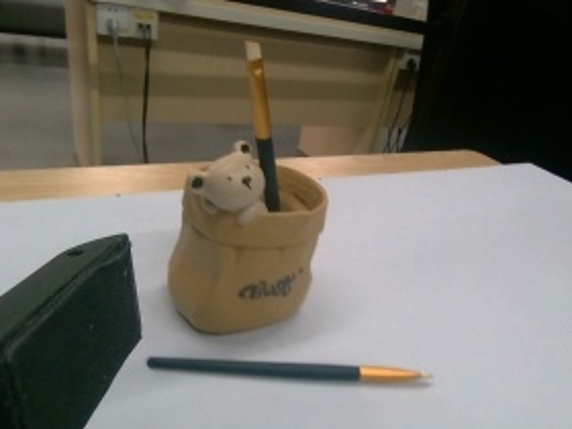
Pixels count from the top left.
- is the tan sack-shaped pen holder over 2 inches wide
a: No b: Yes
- b
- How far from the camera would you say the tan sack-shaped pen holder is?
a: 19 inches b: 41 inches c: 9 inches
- c
